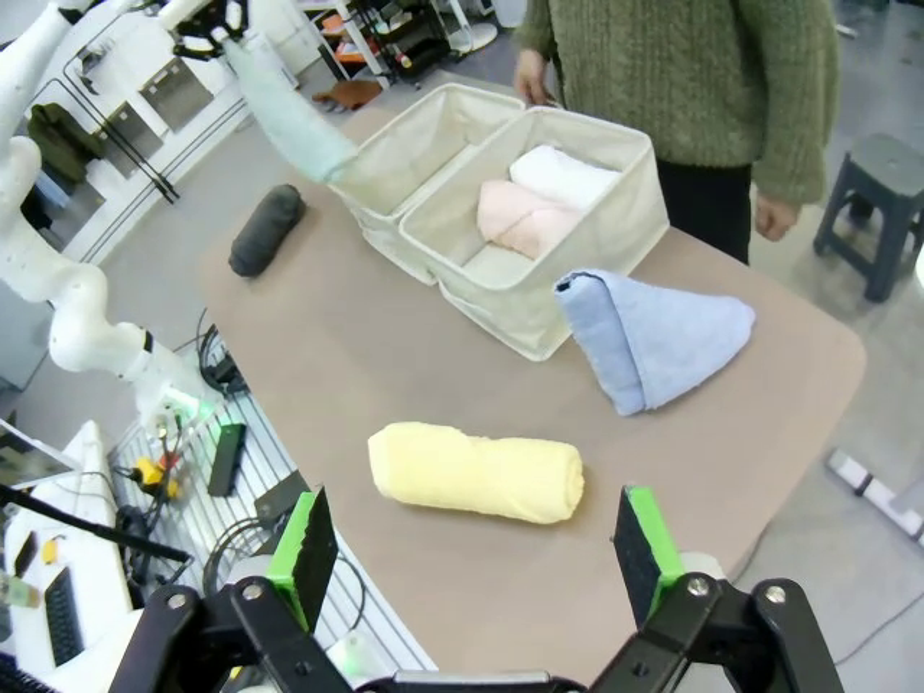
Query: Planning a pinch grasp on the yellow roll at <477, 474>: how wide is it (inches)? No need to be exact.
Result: My estimate is 3 in.
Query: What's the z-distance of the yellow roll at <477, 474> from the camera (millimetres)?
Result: 515 mm from the camera.
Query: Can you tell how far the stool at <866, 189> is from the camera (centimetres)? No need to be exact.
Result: 114 cm or so.
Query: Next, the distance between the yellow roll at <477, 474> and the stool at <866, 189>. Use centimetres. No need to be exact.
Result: Approximately 145 cm.
